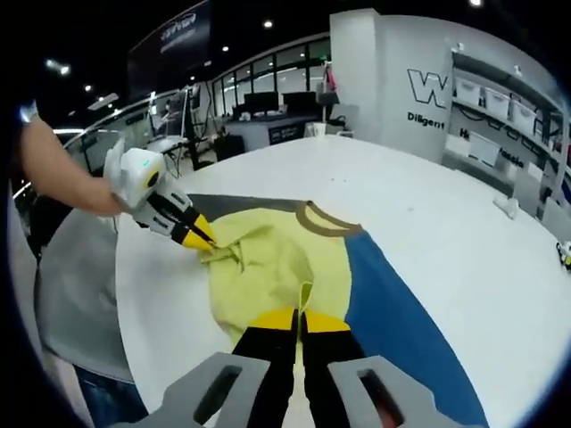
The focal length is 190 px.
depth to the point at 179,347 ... 0.165 m.
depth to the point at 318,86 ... 2.149 m.
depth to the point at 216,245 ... 0.285 m.
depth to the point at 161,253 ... 0.300 m.
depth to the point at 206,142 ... 3.650 m.
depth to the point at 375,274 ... 0.252 m.
